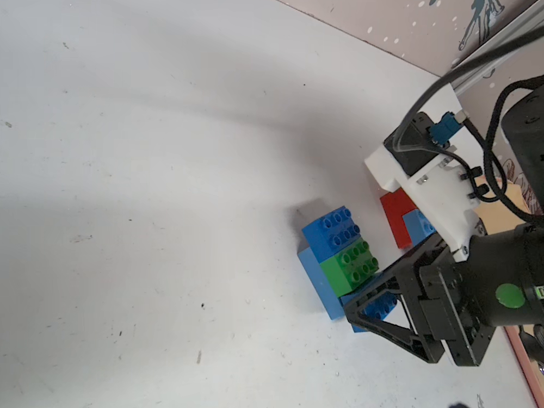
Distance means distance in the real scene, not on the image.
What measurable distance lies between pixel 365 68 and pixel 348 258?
1.255 ft

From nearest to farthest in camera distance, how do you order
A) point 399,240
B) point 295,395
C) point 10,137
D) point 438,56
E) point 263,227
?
1. point 10,137
2. point 295,395
3. point 263,227
4. point 399,240
5. point 438,56

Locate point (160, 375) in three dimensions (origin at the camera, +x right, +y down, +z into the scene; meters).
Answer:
(-0.070, 0.101, 0.227)

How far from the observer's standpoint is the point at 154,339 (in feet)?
0.768

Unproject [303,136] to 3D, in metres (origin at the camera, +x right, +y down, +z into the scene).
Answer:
(0.036, -0.071, 0.421)

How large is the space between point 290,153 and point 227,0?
20.4 centimetres

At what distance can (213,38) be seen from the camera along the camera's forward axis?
40.5cm

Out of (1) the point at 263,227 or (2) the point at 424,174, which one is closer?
(2) the point at 424,174

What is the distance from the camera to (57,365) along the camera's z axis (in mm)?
199

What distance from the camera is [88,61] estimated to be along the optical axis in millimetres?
298

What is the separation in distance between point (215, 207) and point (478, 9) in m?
0.720

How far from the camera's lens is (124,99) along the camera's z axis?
0.990 ft

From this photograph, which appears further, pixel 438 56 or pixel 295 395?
pixel 438 56

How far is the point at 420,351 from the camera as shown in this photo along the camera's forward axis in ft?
0.853

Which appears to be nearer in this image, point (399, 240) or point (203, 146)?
point (203, 146)

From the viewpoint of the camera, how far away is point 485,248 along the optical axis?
0.238 m

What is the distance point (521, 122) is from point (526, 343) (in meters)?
0.419

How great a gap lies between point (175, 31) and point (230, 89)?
0.076m

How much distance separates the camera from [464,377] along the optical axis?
15.85 inches

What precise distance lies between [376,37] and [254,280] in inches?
22.84

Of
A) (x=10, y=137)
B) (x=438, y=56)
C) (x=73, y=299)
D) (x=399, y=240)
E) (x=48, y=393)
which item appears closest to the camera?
(x=48, y=393)

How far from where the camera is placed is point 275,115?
408mm

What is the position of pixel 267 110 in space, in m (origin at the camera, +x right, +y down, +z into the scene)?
(-0.005, -0.095, 0.404)
